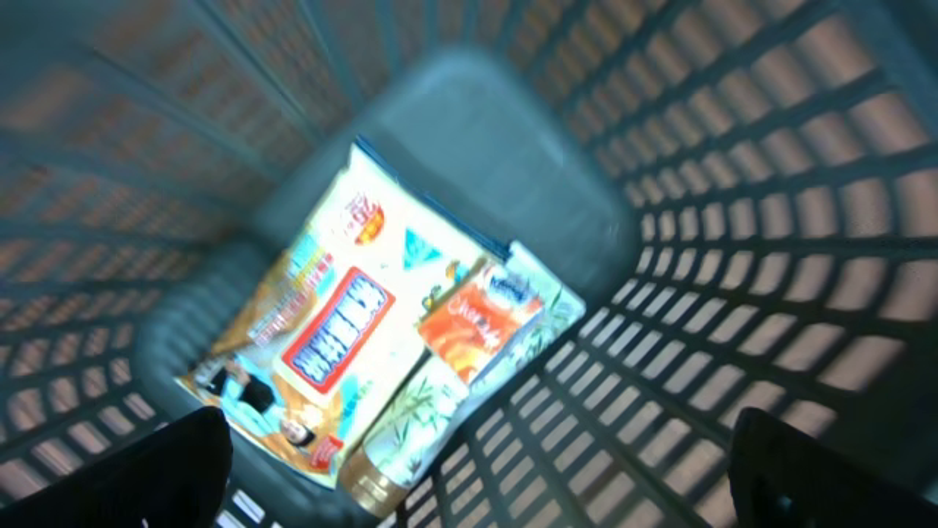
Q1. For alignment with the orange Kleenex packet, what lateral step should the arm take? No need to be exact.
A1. 1 centimeter to the right.

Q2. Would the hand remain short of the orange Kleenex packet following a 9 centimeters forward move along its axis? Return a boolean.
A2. True

